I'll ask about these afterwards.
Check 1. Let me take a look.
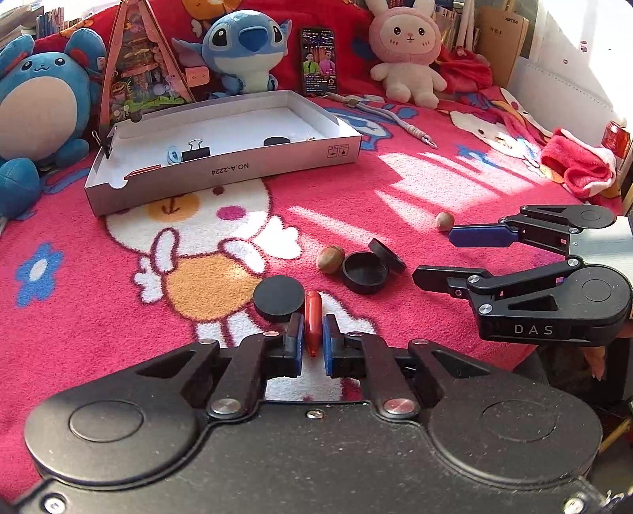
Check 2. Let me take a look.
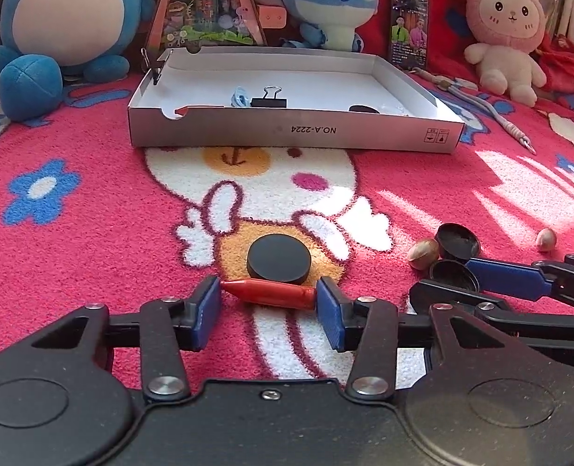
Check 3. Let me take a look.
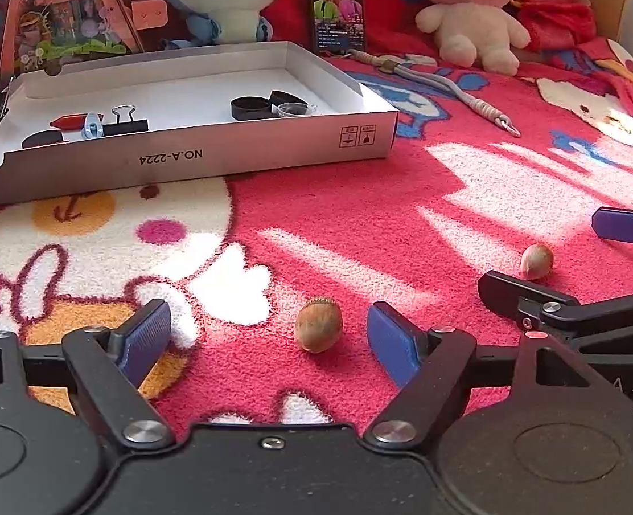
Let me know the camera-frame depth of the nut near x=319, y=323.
0.154 meters
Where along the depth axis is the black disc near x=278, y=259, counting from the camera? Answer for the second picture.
0.177 meters
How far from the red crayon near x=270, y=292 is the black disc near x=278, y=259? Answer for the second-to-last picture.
0.024 meters
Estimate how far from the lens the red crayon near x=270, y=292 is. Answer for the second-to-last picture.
0.158 meters
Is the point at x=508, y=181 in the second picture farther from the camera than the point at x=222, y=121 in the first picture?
no
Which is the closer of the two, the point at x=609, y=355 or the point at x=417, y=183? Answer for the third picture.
the point at x=609, y=355
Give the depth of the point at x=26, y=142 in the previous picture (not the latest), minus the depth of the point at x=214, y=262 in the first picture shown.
0.041 meters
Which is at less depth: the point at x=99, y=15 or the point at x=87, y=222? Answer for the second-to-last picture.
the point at x=87, y=222
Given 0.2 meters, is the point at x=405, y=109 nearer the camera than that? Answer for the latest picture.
no
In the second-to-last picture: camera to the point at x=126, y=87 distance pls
0.352 meters
